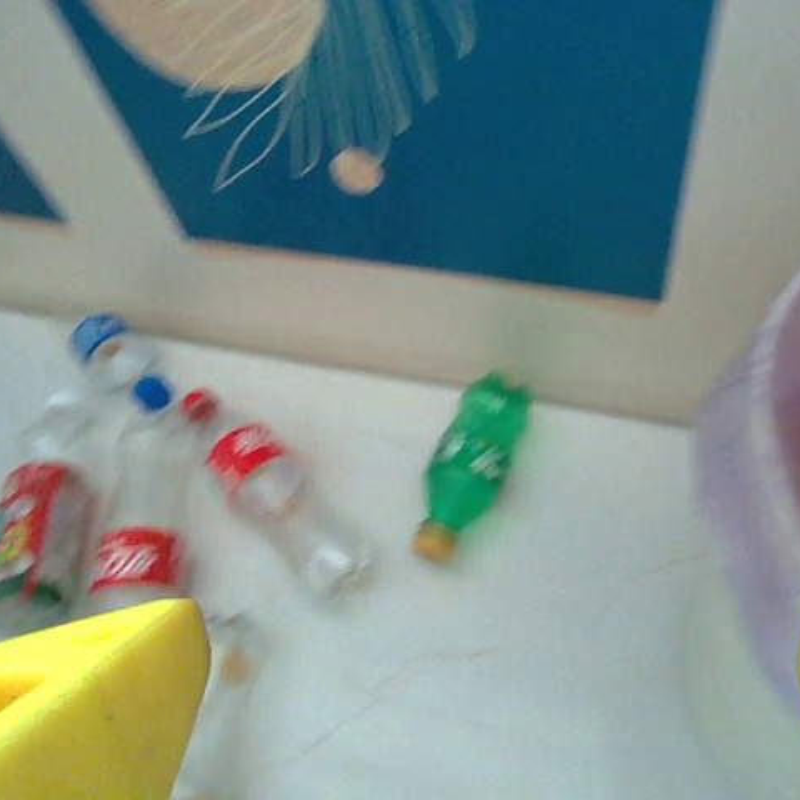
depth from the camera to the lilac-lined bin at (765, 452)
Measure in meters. 0.213 meters
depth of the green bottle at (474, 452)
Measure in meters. 0.502 meters
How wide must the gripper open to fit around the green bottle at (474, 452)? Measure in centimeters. 5.9 centimeters
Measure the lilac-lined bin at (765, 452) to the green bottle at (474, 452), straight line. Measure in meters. 0.308 meters
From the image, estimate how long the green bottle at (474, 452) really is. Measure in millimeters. 160 millimeters
